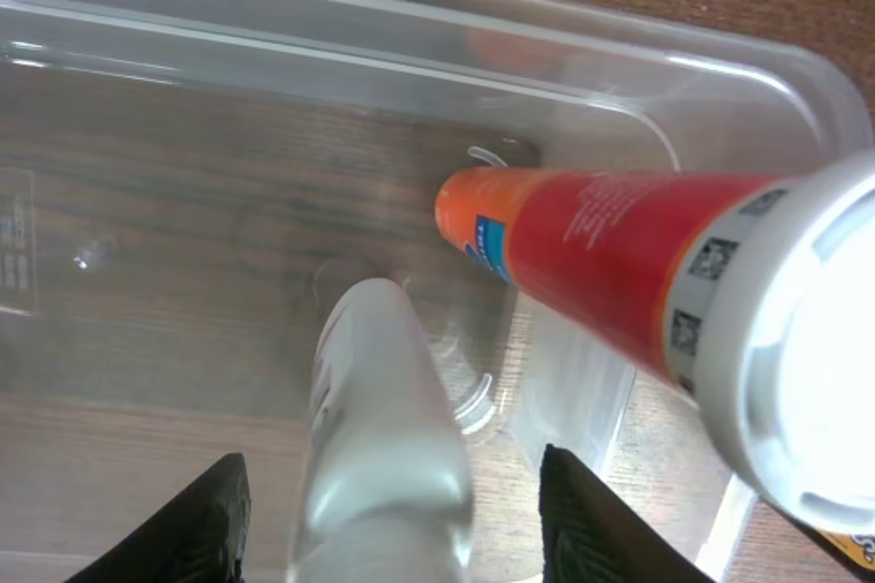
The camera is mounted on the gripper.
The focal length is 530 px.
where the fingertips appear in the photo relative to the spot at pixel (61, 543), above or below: Above.
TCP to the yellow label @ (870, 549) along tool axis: 0.038 metres.
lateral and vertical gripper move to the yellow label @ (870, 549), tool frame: 0.146 metres to the right, 0.063 metres down.
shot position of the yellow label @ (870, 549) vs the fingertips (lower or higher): Lower.
